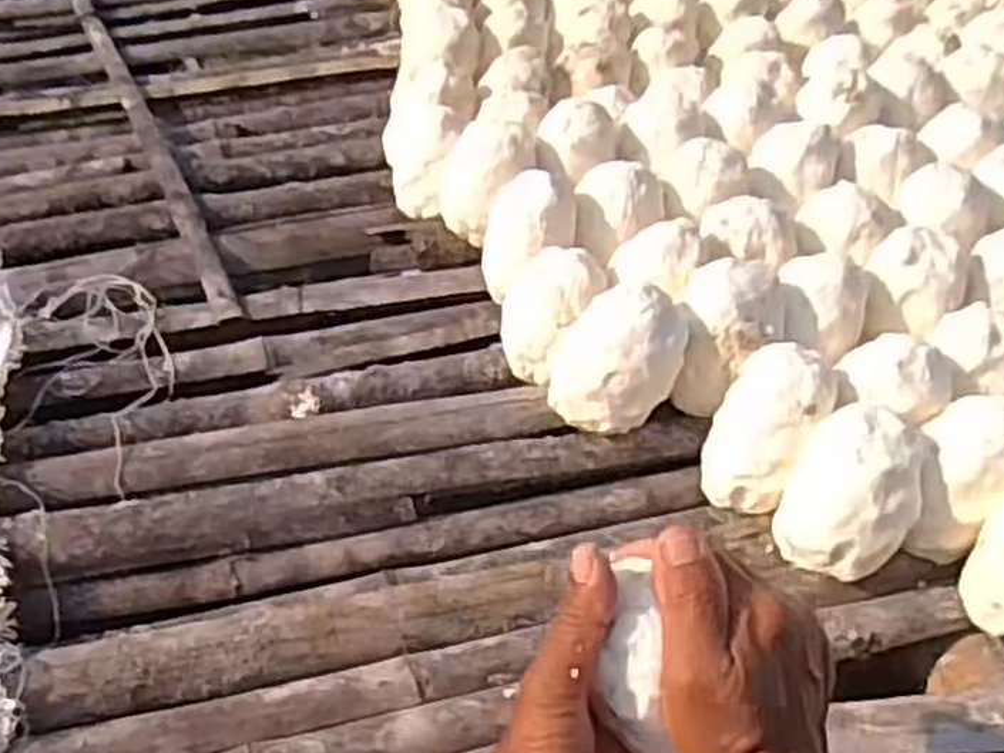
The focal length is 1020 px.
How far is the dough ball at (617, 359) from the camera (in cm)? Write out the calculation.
Endpoints: (617, 284), (617, 435)
True size ≈ 11.4 cm
Apparent size = 435 - 284 = 151 px
Depth = focal length * true size / apparent size = 1020 * 11.4 / 151 = 77.0 cm
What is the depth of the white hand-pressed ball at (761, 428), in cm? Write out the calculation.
Endpoints: (810, 351), (716, 508)
True size ≈ 13.1 cm
Apparent size = sqrt((810 - 716)^2 + (508 - 351)^2) = 183 px
Depth = focal length * true size / apparent size = 1020 * 13.1 / 183 = 73.0 cm
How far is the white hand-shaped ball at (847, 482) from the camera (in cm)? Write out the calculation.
Endpoints: (888, 410), (810, 573)
True size ≈ 12.3 cm
Apparent size = sqrt((888 - 810)^2 + (573 - 410)^2) = 181 px
Depth = focal length * true size / apparent size = 1020 * 12.3 / 181 = 69.3 cm
